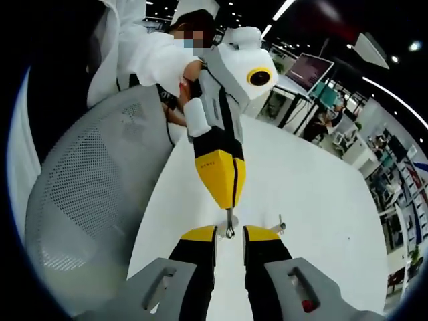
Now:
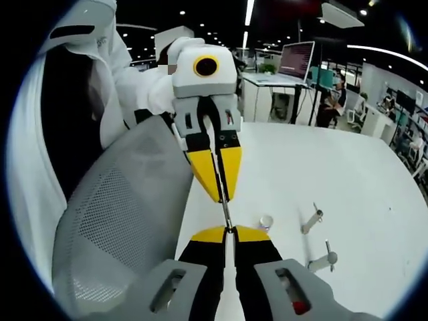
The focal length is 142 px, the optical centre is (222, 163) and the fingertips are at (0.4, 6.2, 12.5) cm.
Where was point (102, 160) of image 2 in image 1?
[85, 120]
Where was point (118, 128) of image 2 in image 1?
[109, 86]
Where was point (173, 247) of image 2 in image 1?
[138, 218]
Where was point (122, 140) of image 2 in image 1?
[110, 101]
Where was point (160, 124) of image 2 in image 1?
[152, 92]
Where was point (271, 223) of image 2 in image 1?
[236, 223]
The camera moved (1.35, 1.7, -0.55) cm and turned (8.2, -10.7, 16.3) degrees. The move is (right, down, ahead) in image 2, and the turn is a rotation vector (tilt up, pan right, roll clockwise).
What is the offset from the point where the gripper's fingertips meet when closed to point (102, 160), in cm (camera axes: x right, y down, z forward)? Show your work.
In image 1: (85, 120)
Lens distortion: too large to triangulate
Depth by eye ~ 16.6 cm
Right of the camera ~ -19.2 cm
Down from the camera ~ -0.6 cm
From the fingertips = (right, down, depth) - fingertips = (-19.2, -0.6, 16.6) - (0.4, 6.2, 12.5) = (-19.6, -6.8, 4.1) cm
Would the fingertips close on that exact spot? no
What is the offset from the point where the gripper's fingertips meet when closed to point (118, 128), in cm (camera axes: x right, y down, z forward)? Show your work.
In image 1: (109, 86)
Lens distortion: too large to triangulate
Depth by eye ~ 20.8 cm
Right of the camera ~ -19.6 cm
Down from the camera ~ -6.7 cm
From the fingertips = (right, down, depth) - fingertips = (-19.6, -6.7, 20.8) - (0.4, 6.2, 12.5) = (-20.0, -12.9, 8.3) cm
Would the fingertips close on that exact spot? no
